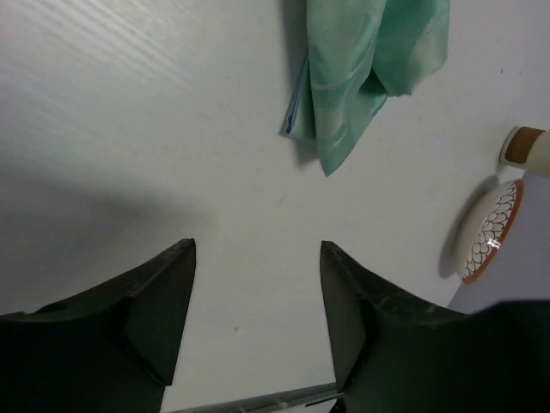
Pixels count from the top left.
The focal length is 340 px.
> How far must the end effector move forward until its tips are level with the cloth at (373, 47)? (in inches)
5.0 in
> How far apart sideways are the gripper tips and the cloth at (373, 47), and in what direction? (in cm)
Right: 6.9 cm
